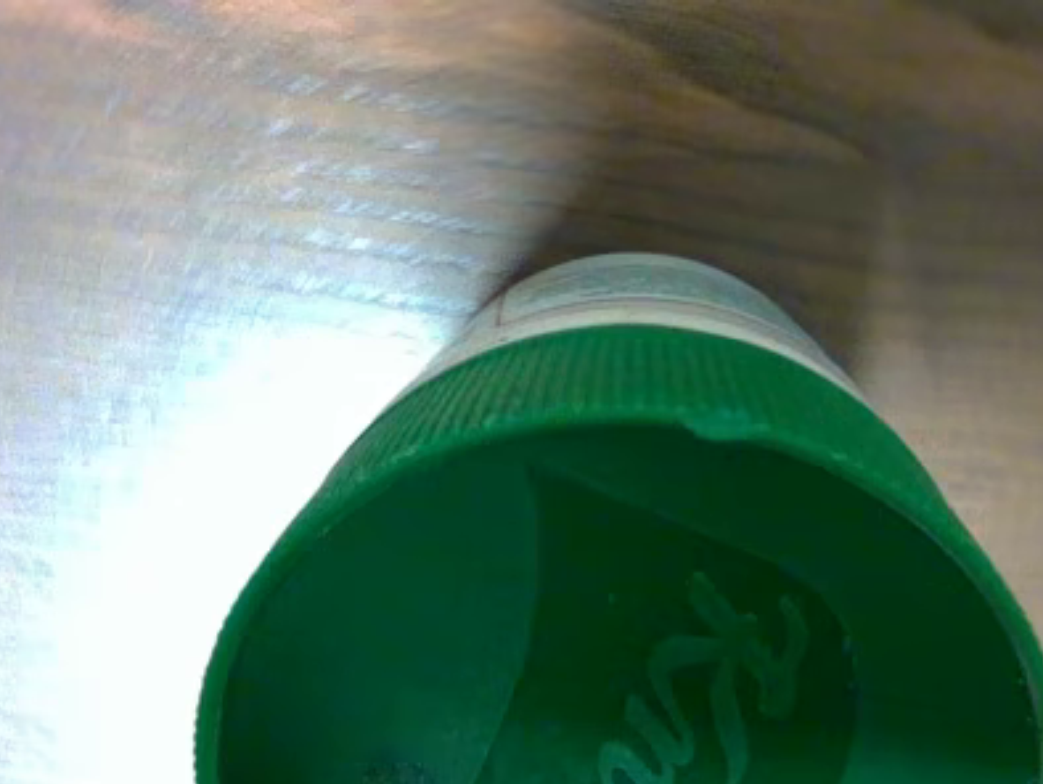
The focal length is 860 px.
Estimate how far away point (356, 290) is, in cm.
13.5
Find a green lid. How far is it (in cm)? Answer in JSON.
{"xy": [628, 703], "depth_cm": 7.2}
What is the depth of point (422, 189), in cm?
13.1
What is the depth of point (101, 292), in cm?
13.5
